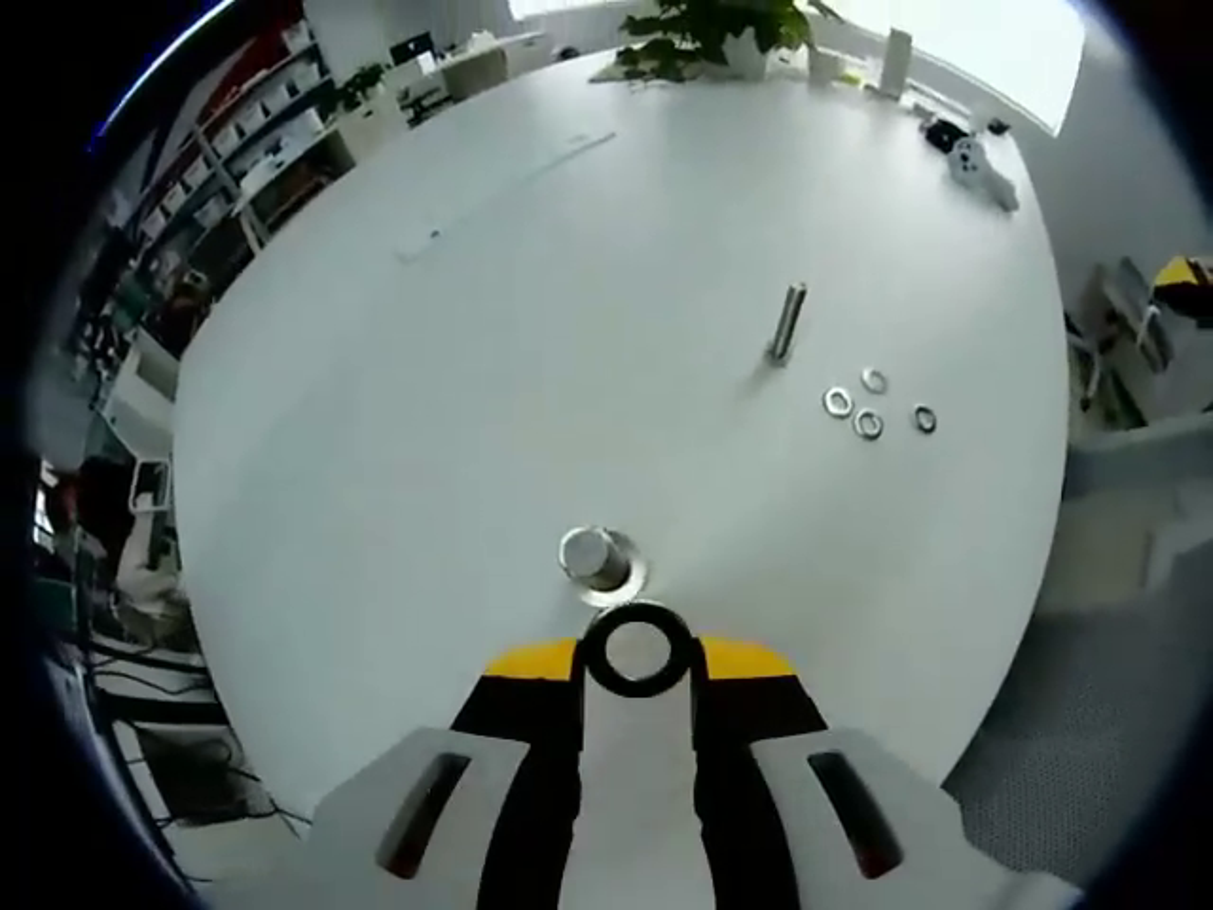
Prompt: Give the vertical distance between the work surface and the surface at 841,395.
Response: 0.0 cm

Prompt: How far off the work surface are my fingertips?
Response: 6.5 cm

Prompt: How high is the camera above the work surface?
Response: 19.8 cm

